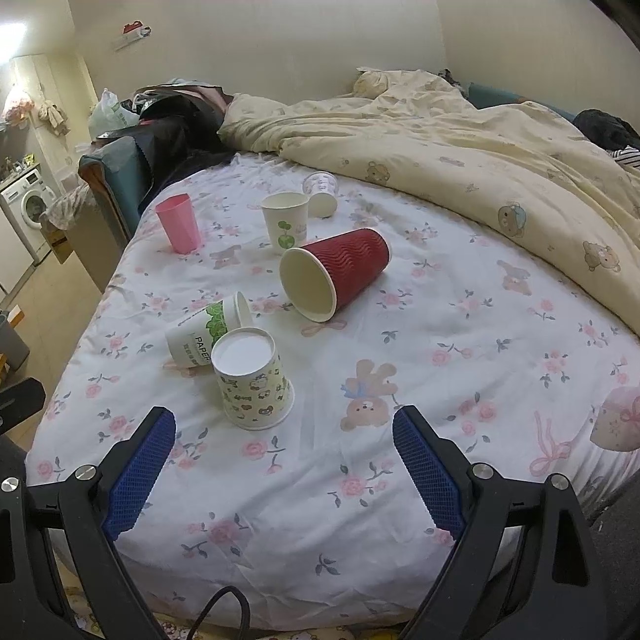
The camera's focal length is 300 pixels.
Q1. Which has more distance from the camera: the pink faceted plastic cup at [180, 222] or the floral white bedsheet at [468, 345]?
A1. Probably the pink faceted plastic cup.

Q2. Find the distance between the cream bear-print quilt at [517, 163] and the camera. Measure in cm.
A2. It's 42.7cm away.

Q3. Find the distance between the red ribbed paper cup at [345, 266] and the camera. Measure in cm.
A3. About 30.5cm.

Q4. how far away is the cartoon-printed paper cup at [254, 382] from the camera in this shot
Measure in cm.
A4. The camera is 22.6cm from the cartoon-printed paper cup at [254, 382].

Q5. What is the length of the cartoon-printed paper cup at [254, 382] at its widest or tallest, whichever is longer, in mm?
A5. 90mm, roughly.

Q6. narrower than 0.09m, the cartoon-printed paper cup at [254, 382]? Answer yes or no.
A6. Yes.

